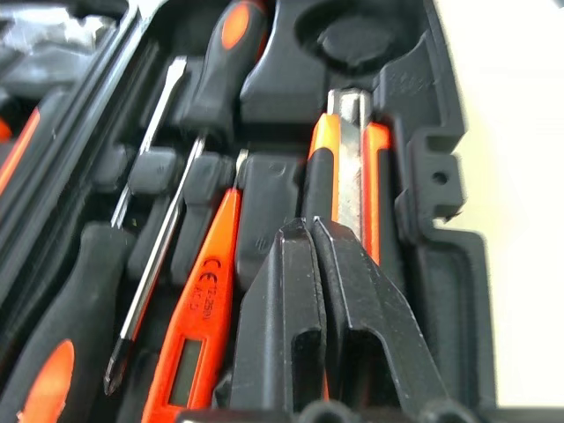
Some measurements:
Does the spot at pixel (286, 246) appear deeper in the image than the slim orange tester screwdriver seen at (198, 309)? no
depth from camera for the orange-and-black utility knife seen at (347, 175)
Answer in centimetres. about 12.2 cm
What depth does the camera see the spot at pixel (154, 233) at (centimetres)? about 12.1 cm
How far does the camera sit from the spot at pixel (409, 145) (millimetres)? about 117 mm
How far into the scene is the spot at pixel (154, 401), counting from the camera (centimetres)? about 9.2 cm
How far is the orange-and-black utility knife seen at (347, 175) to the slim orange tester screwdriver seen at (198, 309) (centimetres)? about 6.7 cm
